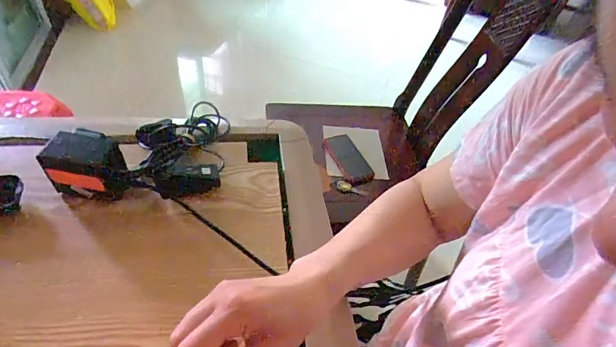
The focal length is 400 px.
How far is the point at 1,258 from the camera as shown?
0.445 meters

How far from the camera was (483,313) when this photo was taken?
31.3 centimetres

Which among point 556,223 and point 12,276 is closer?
point 556,223

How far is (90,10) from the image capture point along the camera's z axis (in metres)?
2.114

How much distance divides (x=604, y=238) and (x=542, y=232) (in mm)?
43

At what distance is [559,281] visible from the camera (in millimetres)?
265

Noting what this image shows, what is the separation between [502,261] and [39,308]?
1.502 ft

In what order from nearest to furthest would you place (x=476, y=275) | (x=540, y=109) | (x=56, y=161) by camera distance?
(x=540, y=109) → (x=476, y=275) → (x=56, y=161)

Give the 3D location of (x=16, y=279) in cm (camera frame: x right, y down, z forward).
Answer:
(-32.0, 11.6, 43.7)

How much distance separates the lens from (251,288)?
28.7 centimetres

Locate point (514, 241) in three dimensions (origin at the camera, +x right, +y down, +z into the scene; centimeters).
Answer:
(15.9, 5.2, 30.8)

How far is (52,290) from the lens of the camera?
1.434ft

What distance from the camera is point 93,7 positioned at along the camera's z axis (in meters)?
2.073

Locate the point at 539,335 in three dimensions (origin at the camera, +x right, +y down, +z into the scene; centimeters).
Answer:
(15.8, 11.1, 27.3)

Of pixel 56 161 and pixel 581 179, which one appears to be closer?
pixel 581 179

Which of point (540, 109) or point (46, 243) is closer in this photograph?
point (540, 109)

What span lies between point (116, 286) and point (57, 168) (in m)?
0.157

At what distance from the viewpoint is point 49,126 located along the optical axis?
628mm

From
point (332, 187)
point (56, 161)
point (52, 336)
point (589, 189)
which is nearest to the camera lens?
point (589, 189)

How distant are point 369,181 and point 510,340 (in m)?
0.748

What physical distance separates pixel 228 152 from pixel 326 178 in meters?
0.478

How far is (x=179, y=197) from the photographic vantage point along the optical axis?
505mm

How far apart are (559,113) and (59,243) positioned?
52.3cm
